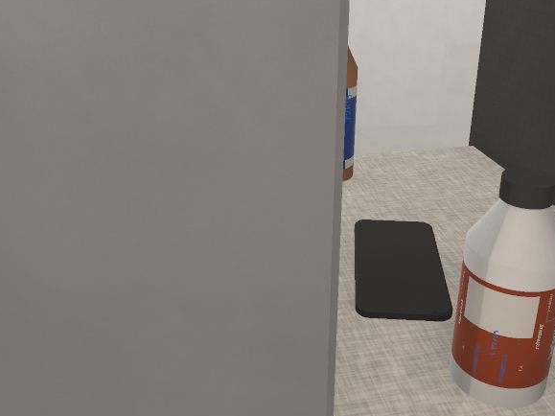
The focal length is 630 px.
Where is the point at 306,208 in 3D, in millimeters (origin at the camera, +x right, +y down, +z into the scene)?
(10, 0, 228)

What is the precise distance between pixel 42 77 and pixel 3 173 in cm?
3.9

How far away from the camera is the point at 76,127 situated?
217mm

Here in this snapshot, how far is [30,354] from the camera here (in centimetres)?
25.9

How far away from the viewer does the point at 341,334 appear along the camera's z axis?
45.5 centimetres

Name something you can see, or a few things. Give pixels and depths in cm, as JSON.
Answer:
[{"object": "bottle", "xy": [511, 293], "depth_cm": 35.4}, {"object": "phone", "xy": [399, 272], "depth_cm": 51.3}]

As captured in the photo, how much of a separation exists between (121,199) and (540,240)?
23.4 centimetres

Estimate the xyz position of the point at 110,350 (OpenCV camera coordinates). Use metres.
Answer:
(-0.066, 0.056, 0.257)

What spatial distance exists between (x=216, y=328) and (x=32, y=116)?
0.341 feet

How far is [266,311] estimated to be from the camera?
0.812ft

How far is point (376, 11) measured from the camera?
8.149ft

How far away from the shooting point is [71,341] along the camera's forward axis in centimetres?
25.6

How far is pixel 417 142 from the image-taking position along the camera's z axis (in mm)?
2620

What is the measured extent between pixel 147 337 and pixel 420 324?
10.36 inches

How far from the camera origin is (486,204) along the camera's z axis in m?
0.645
